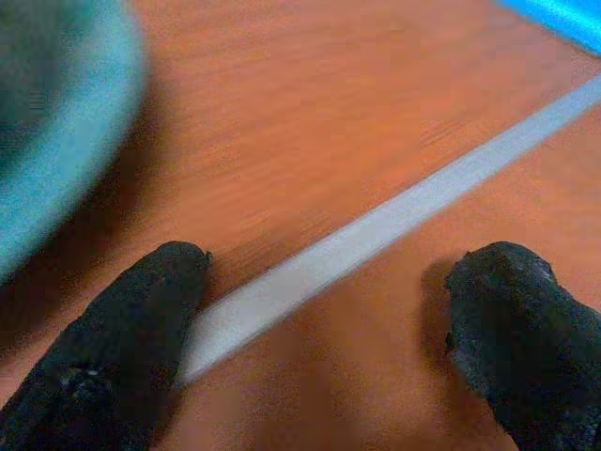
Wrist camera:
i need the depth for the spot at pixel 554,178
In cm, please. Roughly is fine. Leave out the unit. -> 16
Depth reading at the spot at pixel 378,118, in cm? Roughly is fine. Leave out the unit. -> 16
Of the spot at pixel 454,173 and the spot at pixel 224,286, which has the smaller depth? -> spot at pixel 224,286
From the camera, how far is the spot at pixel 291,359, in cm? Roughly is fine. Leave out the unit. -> 10
